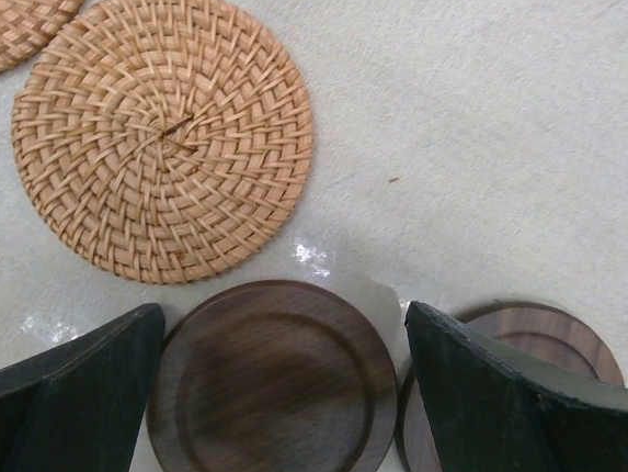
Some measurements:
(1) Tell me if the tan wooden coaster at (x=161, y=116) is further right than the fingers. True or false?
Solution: false
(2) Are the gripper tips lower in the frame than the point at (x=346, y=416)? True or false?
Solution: false
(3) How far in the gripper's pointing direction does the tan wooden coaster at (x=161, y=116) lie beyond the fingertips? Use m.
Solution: 0.046m
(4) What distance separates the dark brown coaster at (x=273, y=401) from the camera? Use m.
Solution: 0.153m
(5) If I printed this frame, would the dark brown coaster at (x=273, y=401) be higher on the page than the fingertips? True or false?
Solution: false
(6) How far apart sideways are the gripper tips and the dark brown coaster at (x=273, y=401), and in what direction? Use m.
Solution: left 0.003m
